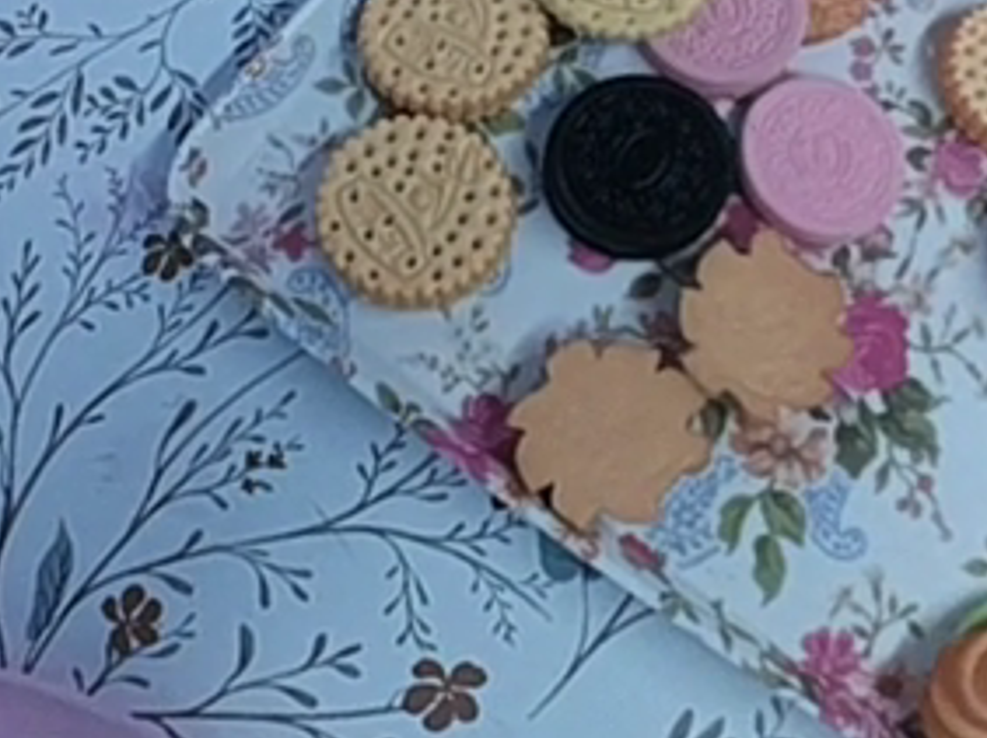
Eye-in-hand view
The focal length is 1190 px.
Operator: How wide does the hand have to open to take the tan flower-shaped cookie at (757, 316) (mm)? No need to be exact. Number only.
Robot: 39
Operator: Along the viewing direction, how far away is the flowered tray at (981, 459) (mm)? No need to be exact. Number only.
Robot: 288
